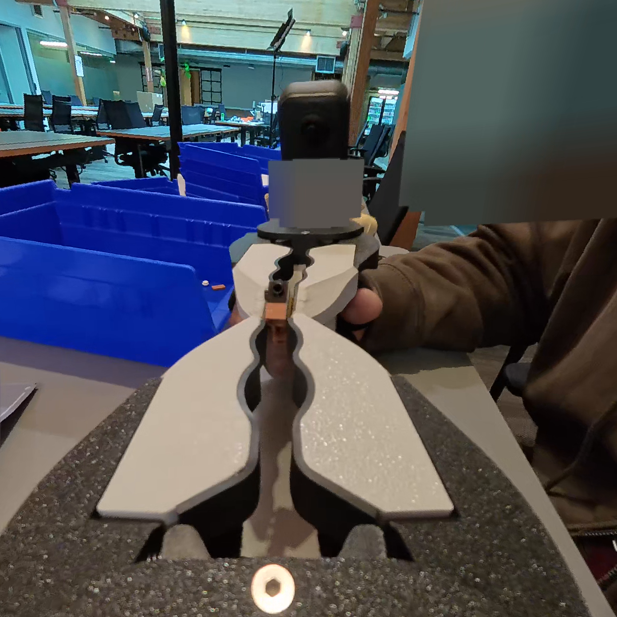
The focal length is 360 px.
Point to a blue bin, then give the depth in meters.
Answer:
(58,288), 0.267 meters

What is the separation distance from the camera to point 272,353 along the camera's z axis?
0.142 metres

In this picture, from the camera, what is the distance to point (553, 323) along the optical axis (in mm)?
347

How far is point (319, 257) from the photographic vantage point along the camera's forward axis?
20.3 centimetres

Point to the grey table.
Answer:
(81, 384)

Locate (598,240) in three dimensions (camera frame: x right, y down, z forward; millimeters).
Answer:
(227, -50, 315)

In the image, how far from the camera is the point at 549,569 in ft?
0.181

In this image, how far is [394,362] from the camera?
14.02 inches

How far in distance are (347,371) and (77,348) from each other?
0.301 m

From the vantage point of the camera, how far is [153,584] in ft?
0.145

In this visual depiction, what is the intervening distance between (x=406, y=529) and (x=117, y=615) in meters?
0.046

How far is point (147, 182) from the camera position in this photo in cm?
88.6

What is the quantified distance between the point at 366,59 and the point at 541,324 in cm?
581.7

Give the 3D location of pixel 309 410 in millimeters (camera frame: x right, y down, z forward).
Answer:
(0, 25, 83)

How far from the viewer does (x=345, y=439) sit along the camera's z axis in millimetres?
75
